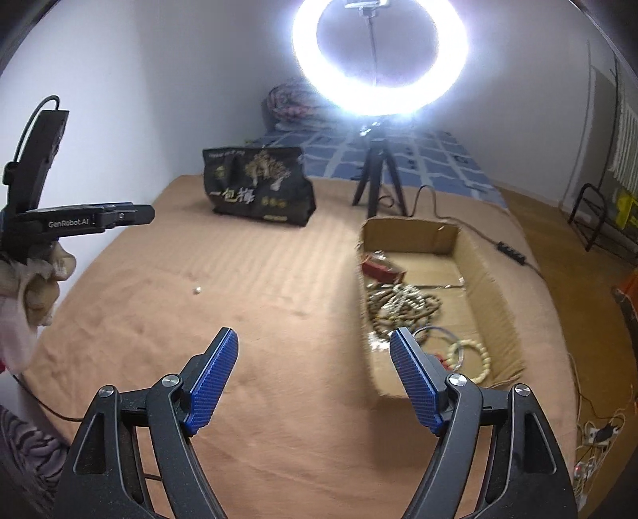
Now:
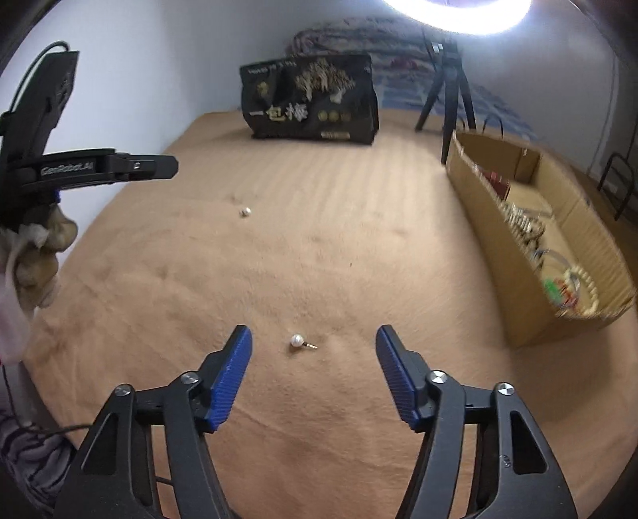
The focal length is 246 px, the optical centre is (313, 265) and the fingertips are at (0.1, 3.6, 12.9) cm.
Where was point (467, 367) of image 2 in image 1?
[327, 418]
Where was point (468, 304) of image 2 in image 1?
[337, 373]
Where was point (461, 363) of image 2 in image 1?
[323, 414]
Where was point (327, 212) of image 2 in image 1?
[251, 295]
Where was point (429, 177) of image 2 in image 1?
[342, 260]
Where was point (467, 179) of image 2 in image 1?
[360, 269]
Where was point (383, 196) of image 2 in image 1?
[297, 281]
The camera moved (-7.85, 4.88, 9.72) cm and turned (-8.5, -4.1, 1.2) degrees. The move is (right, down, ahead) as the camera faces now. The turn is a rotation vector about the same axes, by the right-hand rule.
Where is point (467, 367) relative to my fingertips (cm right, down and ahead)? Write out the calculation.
Match in image 1: (327, 418)
Lens distortion: too large to triangulate
Depth by eye ~ 14.2 cm
Right of the camera ~ 11.2 cm
Down from the camera ~ 7.5 cm
From the fingertips = (right, down, depth) - fingertips = (11.2, 7.5, 14.2) - (0.1, 3.6, 12.9) = (11.1, 3.9, 1.3) cm
Would closing now pinch that exact spot? no
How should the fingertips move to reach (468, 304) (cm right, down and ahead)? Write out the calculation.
Match in image 1: (337, 373)
Lens distortion: too large to triangulate
Depth by eye ~ 17.1 cm
Right of the camera ~ 12.7 cm
Down from the camera ~ 3.2 cm
From the fingertips = (right, down, depth) - fingertips = (12.7, 3.2, 17.1) - (0.1, 3.6, 12.9) = (12.6, -0.4, 4.2) cm
Would closing now pinch that exact spot? no
